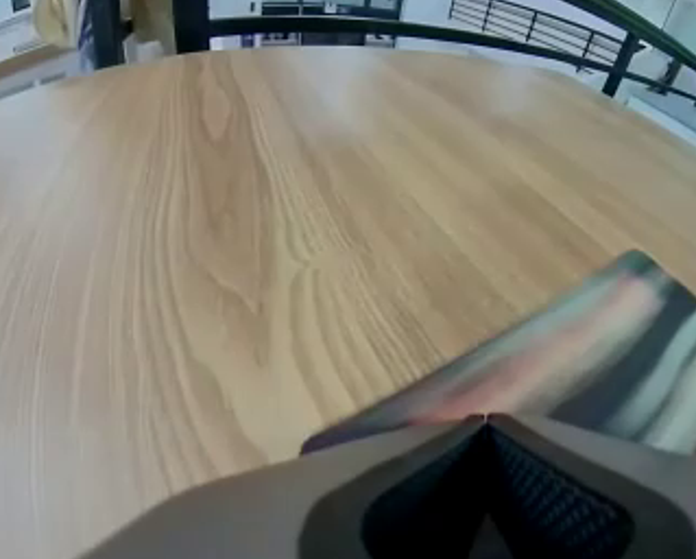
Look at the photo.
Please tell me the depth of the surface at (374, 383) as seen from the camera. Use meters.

I'd estimate 0.120 m.

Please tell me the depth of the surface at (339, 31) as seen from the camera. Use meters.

I'd estimate 0.578 m.

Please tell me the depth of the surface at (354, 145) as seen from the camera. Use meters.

I'd estimate 0.241 m.

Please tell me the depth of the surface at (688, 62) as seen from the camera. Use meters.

I'd estimate 0.821 m.

